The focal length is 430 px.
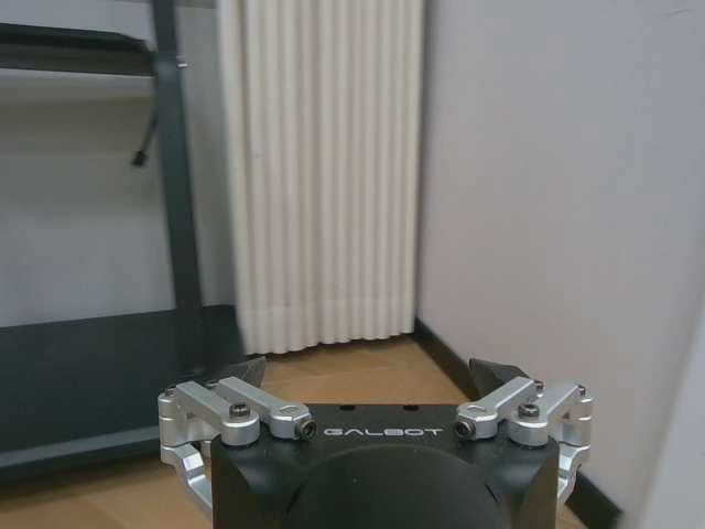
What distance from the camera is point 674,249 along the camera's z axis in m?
0.423

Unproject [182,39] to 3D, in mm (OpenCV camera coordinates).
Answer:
(-319, -446, 829)

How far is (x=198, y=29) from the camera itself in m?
0.828

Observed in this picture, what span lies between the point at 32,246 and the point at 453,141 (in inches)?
33.71

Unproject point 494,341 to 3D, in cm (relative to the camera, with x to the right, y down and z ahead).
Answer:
(24.9, 12.2, 72.9)

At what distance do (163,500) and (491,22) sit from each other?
83.8 centimetres

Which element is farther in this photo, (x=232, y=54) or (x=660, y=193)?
(x=232, y=54)

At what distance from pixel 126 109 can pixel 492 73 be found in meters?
0.681

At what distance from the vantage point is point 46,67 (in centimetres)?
70.2

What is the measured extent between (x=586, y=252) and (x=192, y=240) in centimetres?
55.5

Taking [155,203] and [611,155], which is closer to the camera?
[611,155]

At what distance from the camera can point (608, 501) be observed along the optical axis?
51.9 cm

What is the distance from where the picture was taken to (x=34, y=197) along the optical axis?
84.1 cm

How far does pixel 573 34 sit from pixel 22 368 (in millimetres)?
951

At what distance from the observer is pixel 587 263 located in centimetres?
52.7

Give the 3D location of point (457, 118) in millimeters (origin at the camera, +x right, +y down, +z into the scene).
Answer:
(198, -270, 771)

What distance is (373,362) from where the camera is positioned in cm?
92.1

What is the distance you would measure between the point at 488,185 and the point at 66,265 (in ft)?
2.781

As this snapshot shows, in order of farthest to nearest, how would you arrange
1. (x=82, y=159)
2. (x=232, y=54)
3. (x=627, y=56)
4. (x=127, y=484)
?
(x=82, y=159) → (x=232, y=54) → (x=127, y=484) → (x=627, y=56)

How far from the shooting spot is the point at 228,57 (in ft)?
2.431

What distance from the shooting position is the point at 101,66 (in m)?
0.691

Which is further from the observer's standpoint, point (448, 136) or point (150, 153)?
point (150, 153)

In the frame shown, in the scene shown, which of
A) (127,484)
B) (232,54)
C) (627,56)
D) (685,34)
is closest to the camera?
(685,34)
